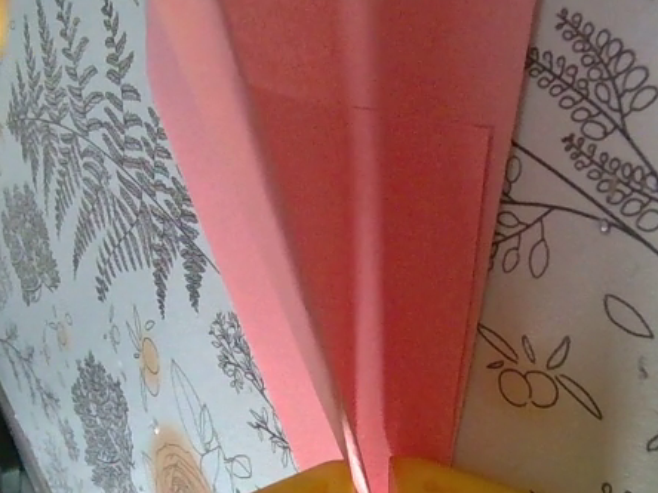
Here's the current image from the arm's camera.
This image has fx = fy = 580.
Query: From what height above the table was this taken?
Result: It's 6.5cm up.
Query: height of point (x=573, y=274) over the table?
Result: It's 0.0cm up.
